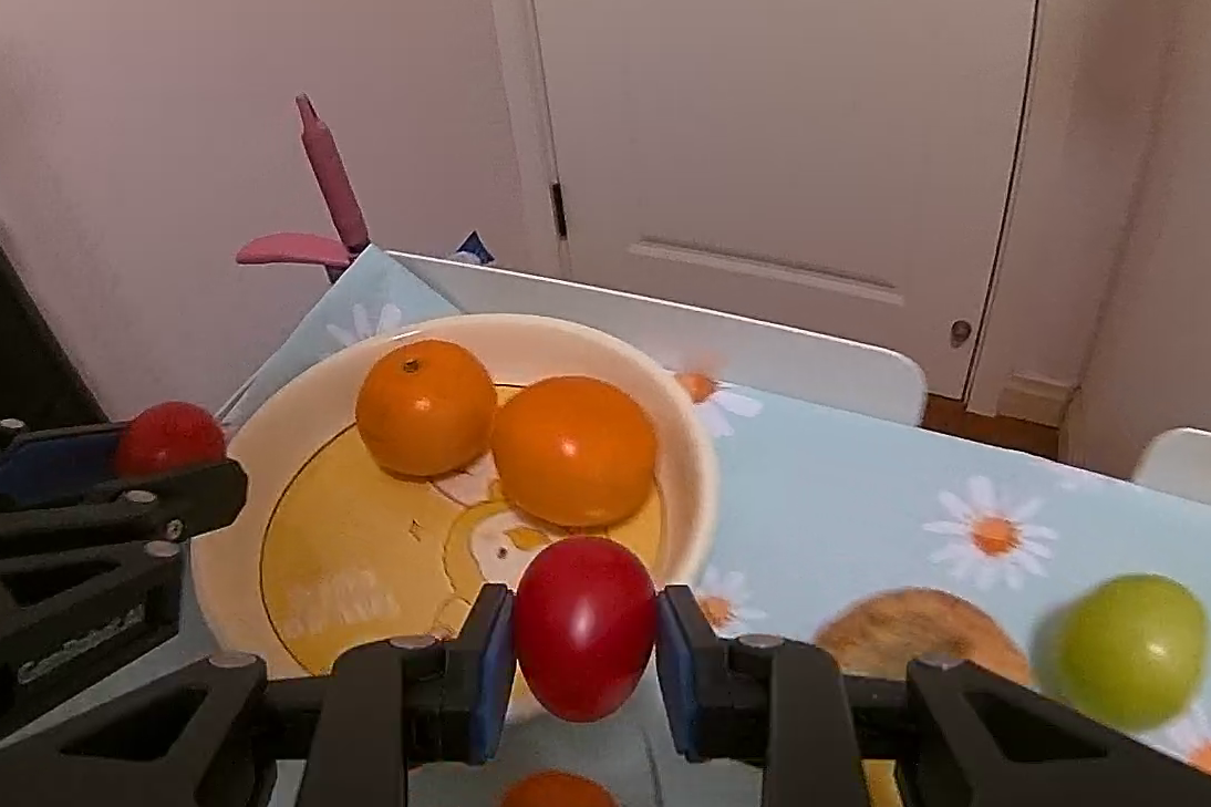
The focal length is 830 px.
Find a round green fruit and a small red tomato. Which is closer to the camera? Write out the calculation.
Round green fruit: pixel (1136, 635), depth ≈ 20.8 cm
Small red tomato: pixel (582, 606), depth ≈ 12.9 cm
Comparison: 12.9 < 20.8
Closer to the camera: small red tomato
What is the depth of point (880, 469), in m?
0.326
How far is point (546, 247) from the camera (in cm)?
153.9
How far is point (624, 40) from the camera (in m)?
1.191
